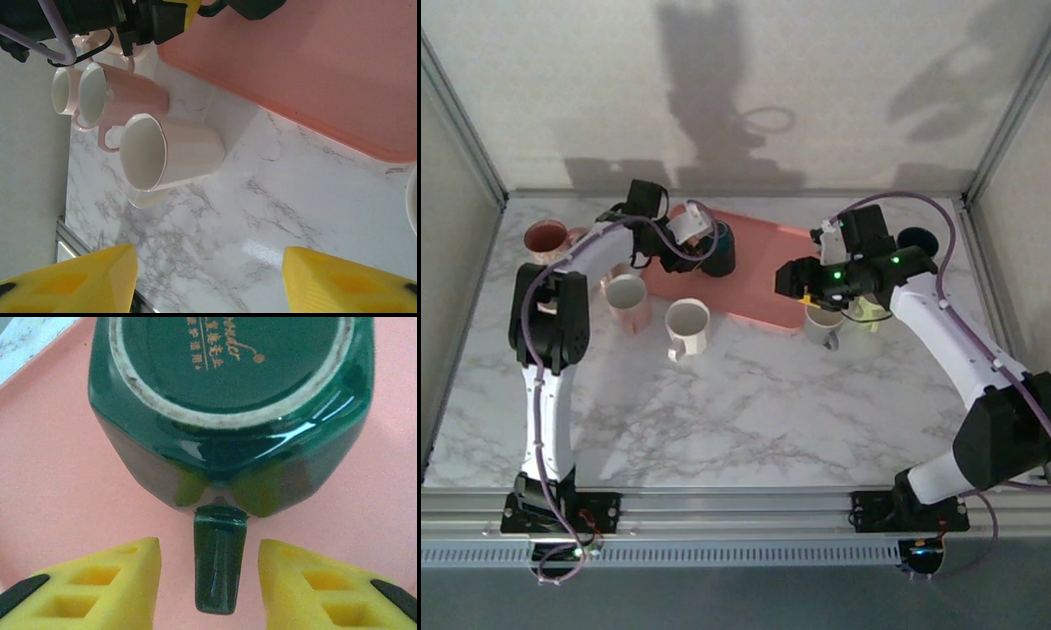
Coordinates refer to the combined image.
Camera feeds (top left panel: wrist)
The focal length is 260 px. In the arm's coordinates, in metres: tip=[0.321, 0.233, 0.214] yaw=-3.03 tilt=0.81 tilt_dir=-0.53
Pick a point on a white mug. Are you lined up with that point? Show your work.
White mug: pixel (175, 153)
Spot straight below the gripper: (345, 200)
Error right in the picture ≈ -0.131 m
Error up in the picture ≈ 0.045 m
Picture right, in the arm's axes = (cos(yaw), sin(yaw)) = (cos(-3.03), sin(-3.03)) = (-0.994, -0.111)
Picture up, in the arm's axes = (-sin(yaw), cos(yaw)) = (0.111, -0.994)
Move = error right × picture right + error up × picture up = -0.131 × (-0.994, -0.111) + 0.045 × (0.111, -0.994) = (0.135, -0.030) m
Goal = tip + move = (0.321, 0.233) + (0.135, -0.030) = (0.456, 0.203) m
Distance to move = √(0.135² + (-0.030)²) = 0.138 m
Lined up (within 0.02 m)? 0.138 ≥ 0.02, so no
